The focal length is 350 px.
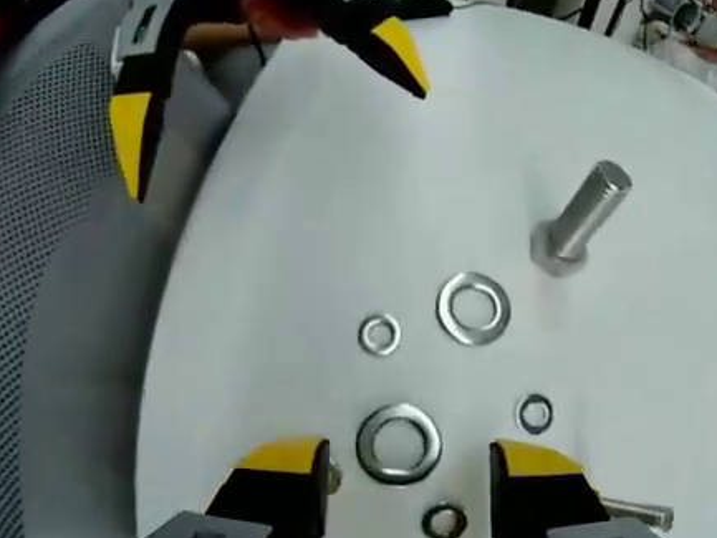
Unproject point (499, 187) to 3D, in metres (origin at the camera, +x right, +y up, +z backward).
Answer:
(0.082, 0.049, -0.194)

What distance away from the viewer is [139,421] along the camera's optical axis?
14.3cm

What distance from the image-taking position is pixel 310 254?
17.9cm

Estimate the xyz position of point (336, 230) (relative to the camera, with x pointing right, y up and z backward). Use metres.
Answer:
(-0.011, 0.020, -0.184)

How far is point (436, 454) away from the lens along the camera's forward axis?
13.0cm

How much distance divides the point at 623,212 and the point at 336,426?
21.7 centimetres

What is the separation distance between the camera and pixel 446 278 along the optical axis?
0.168m

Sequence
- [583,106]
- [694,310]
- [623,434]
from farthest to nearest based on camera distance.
1. [583,106]
2. [694,310]
3. [623,434]

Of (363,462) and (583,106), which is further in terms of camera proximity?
(583,106)

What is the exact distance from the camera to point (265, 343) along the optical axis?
158 millimetres

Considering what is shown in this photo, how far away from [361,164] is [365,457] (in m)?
0.159

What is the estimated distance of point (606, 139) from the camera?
21.7 cm

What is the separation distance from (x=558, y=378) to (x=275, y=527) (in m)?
0.138

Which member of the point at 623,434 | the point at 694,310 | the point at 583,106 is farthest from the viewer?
the point at 583,106

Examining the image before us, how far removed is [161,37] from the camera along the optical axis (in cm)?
11.8

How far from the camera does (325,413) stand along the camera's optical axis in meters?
0.142

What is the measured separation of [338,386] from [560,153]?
0.686 feet

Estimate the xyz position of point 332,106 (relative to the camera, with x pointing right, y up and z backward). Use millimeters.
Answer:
(-21, 118, -236)

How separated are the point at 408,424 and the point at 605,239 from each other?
158 mm

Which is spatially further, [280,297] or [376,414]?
[280,297]

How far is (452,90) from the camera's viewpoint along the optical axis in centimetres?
24.3

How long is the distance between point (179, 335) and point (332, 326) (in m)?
0.080

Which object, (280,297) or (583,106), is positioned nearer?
(280,297)
